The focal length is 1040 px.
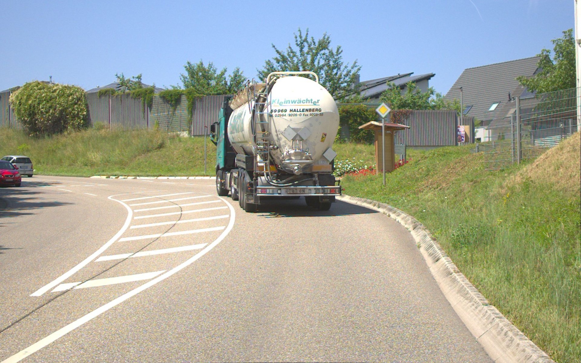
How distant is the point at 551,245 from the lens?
1287cm

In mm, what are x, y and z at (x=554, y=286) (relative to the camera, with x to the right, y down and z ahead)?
(2614, 1062, 10179)

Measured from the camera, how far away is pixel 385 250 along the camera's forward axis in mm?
18306

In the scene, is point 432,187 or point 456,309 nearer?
point 456,309

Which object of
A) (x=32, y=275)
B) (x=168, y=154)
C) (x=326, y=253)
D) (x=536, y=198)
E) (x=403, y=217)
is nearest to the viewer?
(x=32, y=275)

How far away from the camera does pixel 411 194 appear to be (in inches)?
1257

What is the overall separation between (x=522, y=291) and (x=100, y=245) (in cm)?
1126

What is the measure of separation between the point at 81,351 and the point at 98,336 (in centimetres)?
68

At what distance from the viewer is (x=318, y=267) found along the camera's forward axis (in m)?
15.6

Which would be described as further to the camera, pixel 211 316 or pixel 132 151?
pixel 132 151

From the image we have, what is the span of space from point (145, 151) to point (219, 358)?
68.7 metres

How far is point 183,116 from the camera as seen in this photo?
78832mm

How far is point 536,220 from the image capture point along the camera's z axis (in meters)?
14.8

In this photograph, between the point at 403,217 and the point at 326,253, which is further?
the point at 403,217

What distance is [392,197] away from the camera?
33251mm

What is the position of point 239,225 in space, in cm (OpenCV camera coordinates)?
(-120, 115, 2512)

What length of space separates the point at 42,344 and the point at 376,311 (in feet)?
12.3

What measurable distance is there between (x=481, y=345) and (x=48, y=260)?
940cm

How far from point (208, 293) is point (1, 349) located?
4.07 meters

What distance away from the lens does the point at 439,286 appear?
13.3 meters

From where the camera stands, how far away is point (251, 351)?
8.71m

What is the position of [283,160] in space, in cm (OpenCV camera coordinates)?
(-12, -47, 2764)

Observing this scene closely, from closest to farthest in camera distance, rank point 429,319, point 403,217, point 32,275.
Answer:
point 429,319 → point 32,275 → point 403,217
